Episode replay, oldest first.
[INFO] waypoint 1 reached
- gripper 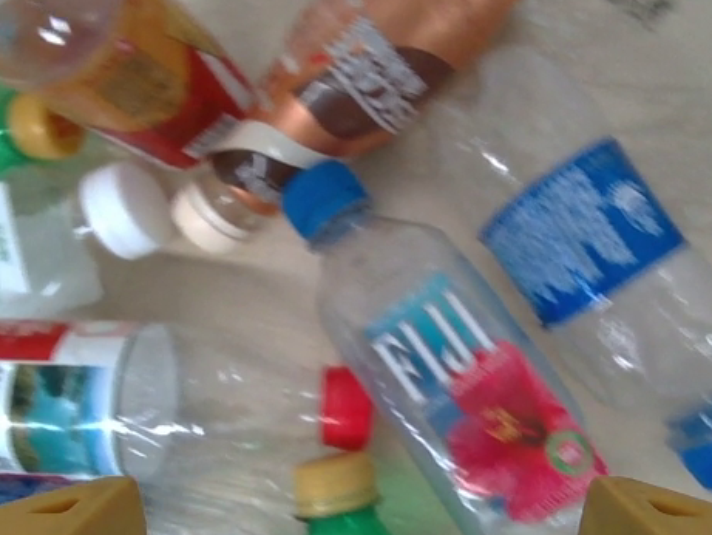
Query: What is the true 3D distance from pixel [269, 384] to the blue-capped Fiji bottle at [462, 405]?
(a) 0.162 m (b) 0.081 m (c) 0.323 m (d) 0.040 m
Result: b
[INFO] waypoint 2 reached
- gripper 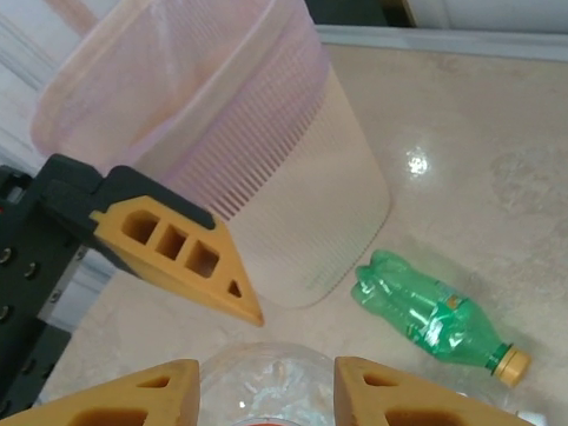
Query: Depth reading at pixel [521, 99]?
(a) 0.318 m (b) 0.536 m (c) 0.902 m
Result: b
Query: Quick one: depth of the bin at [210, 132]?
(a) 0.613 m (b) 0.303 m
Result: b
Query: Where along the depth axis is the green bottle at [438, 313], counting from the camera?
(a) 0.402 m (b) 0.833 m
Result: a
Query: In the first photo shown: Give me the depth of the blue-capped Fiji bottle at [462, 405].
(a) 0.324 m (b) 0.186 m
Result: b
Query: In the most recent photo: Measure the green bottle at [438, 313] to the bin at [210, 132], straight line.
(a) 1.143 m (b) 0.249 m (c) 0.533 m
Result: b
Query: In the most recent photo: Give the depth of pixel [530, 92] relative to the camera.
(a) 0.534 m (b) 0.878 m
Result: a
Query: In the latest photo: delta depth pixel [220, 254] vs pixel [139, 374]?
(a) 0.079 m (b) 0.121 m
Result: a
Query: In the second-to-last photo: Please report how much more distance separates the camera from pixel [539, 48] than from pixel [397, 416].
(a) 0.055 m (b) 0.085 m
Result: a
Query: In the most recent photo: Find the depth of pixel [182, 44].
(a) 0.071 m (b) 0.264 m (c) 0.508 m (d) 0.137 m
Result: c
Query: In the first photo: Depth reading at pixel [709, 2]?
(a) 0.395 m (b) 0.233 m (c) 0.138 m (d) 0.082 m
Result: b
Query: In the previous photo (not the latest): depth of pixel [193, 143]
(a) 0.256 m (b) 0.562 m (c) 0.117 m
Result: a
